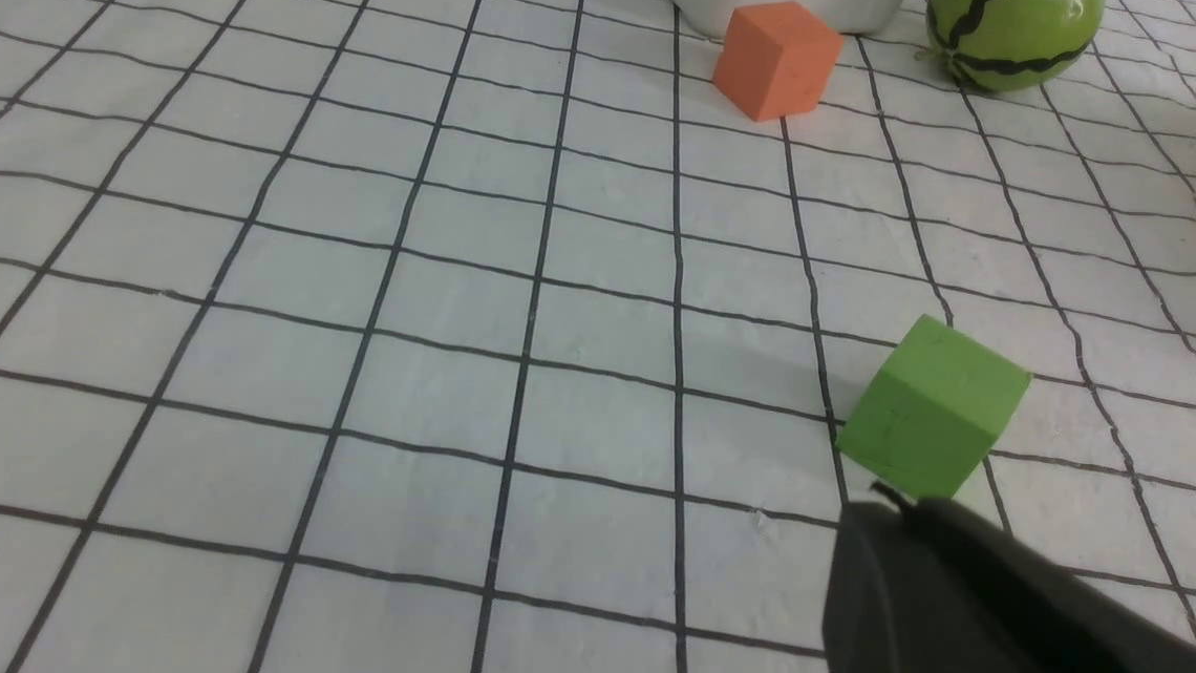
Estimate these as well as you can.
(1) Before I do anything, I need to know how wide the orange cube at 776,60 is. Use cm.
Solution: Just about 4.7 cm.
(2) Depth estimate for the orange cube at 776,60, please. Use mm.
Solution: The orange cube at 776,60 sits about 380 mm away.
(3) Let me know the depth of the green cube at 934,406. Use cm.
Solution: The green cube at 934,406 sits about 25.3 cm away.
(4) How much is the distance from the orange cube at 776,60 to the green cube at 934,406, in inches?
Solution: Best guess: 7.1 in.
